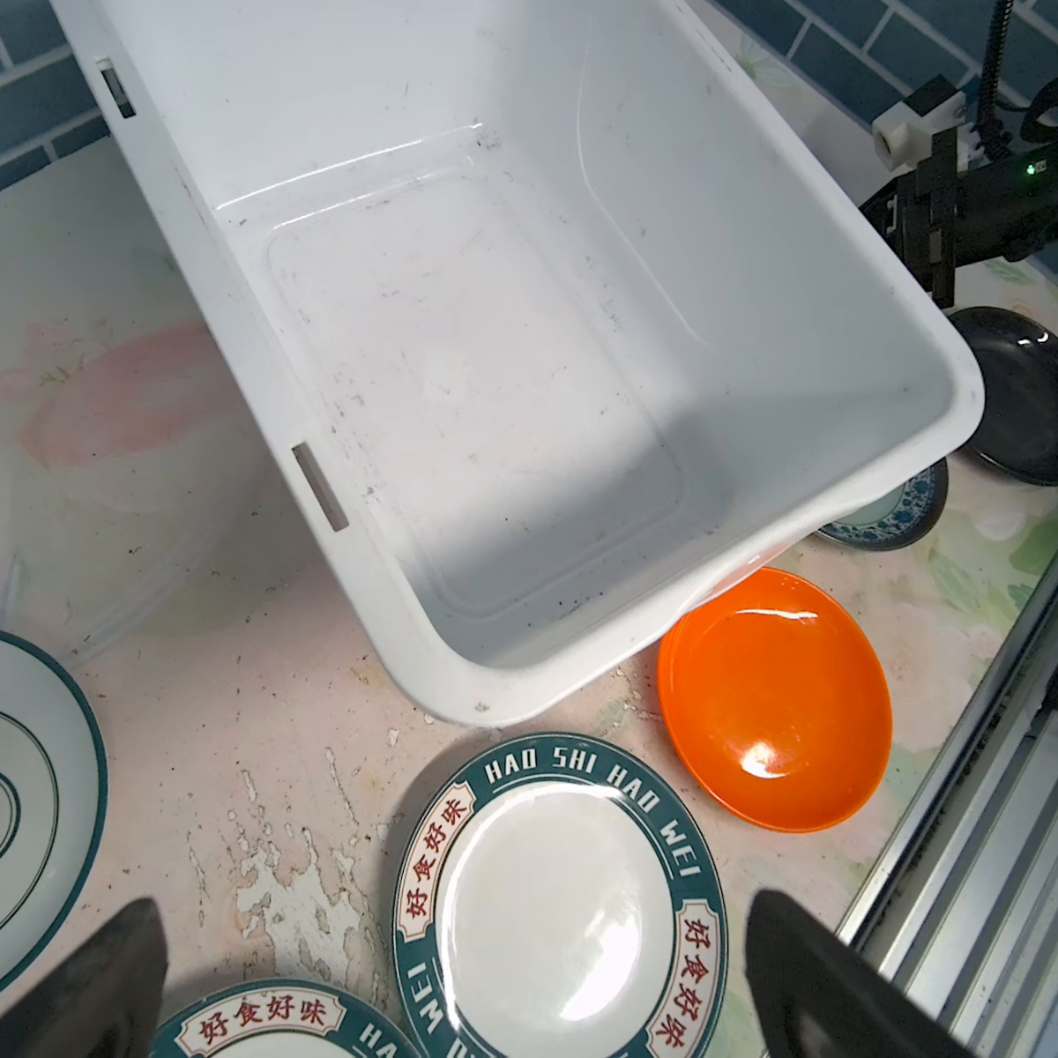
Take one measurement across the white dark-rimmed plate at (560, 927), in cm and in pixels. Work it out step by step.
Actual size: about 17.9 cm
Edge pixels: (396, 895), (721, 895)
Apparent size = 721 - 396 = 325 px
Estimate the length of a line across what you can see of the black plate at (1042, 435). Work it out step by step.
Actual size: about 14.3 cm
Edge pixels: (1023, 316), (1042, 485)
Apparent size = sqrt((1042 - 1023)^2 + (485 - 316)^2) = 170 px
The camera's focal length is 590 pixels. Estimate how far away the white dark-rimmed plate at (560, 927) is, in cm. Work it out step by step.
Distance from the camera = focal length * actual size / apparent size = 590 * 17.9 / 325 = 32.5 cm
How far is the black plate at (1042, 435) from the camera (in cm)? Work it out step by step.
Distance from the camera = focal length * actual size / apparent size = 590 * 14.3 / 170 = 49.6 cm
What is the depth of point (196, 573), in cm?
35.6
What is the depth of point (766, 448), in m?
0.384
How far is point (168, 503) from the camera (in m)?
0.366
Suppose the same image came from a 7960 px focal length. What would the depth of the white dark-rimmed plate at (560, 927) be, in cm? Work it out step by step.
Distance from the camera = focal length * actual size / apparent size = 7960 * 17.9 / 325 = 438.4 cm
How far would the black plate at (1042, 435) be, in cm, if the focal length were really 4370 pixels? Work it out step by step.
Distance from the camera = focal length * actual size / apparent size = 4370 * 14.3 / 170 = 367.6 cm
